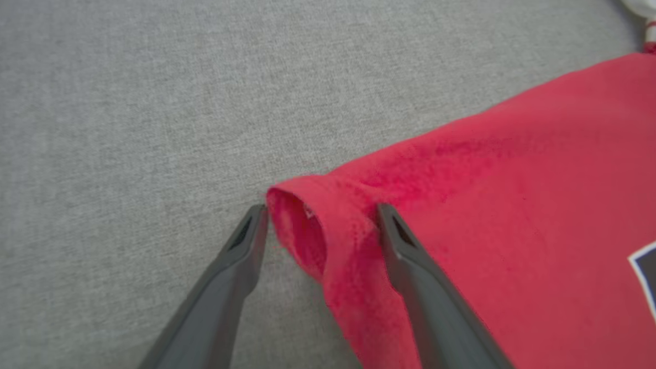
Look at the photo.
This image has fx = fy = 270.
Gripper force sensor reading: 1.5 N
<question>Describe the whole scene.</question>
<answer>A two-fingered gripper reaches in from the bottom of the view, with its tips on either side of a bunched-up corner of red fabric. The fabric lies across a plain, textured surface and has a dark patch with a white border at the right edge. A small whitish object is partly visible in the top right corner.</answer>
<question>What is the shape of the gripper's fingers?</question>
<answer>Long and narrow</answer>
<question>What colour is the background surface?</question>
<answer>Grey</answer>
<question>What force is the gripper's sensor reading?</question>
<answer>The gripper's force sensor reads 1.5 N.</answer>
<question>Given the spot at pixel 116,54 and the spot at pixel 118,226, return the one farther from the camera.</question>
<answer>spot at pixel 116,54</answer>
